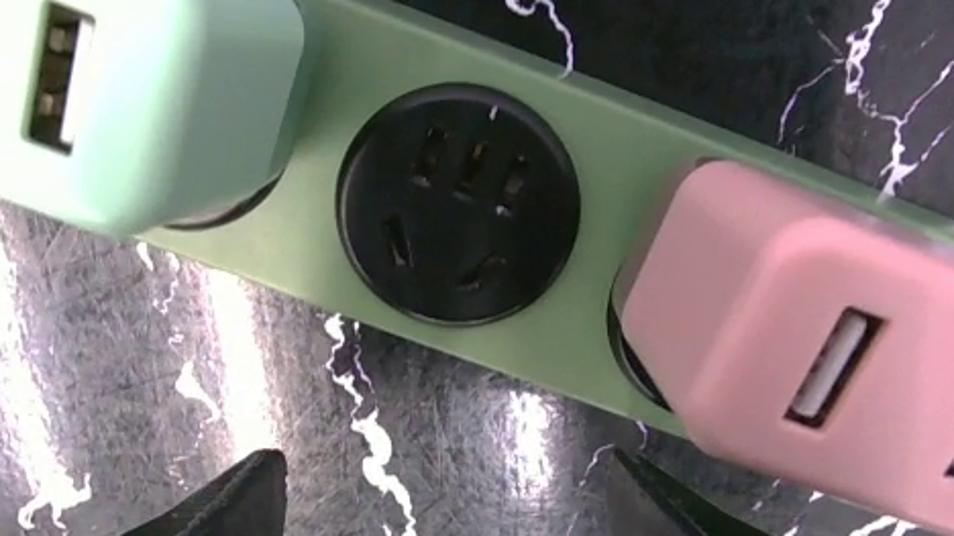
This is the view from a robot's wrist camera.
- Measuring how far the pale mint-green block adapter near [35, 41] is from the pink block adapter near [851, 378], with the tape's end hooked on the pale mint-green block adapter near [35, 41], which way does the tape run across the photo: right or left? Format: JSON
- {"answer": "right"}
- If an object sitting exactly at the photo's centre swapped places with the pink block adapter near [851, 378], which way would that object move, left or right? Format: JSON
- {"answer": "right"}
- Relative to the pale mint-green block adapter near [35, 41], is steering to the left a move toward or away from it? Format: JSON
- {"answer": "toward"}
